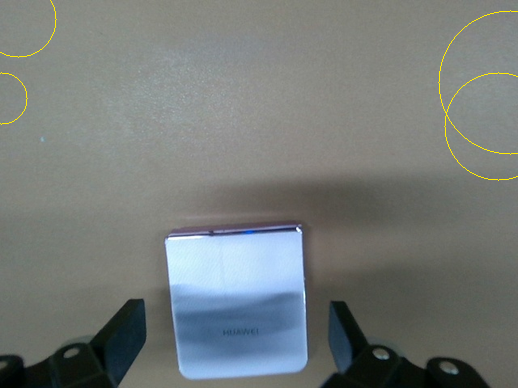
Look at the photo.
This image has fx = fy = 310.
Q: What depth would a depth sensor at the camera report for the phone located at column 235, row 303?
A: about 17.1 cm
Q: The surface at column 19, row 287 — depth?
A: about 19.3 cm
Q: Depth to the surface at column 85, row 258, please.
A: about 18.9 cm
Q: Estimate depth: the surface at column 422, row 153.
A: about 17.4 cm
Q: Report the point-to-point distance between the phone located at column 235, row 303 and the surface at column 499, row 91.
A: about 18.5 cm
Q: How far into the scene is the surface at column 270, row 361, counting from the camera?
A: about 17.4 cm
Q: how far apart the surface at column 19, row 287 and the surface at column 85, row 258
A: about 4.8 cm
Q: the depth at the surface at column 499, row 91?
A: about 16.9 cm
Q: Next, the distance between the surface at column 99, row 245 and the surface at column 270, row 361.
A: about 12.1 cm
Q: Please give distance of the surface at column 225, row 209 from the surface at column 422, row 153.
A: about 11.5 cm
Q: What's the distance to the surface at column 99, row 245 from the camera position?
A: about 18.7 cm
